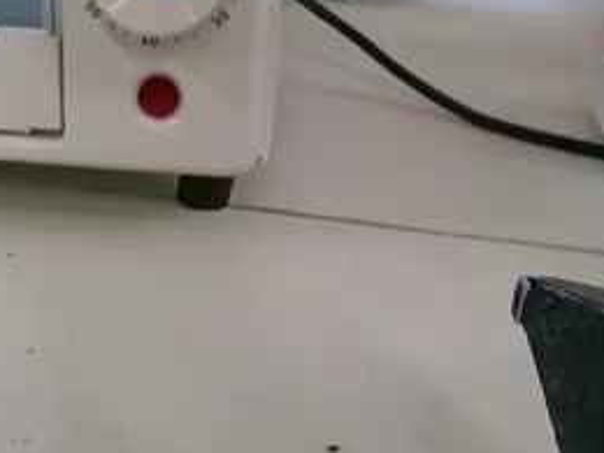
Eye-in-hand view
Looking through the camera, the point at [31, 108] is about 0.25 m away.
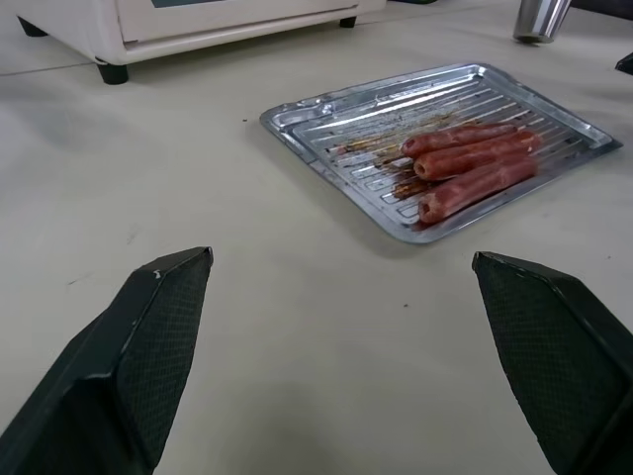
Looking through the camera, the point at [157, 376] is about 0.07 m away.
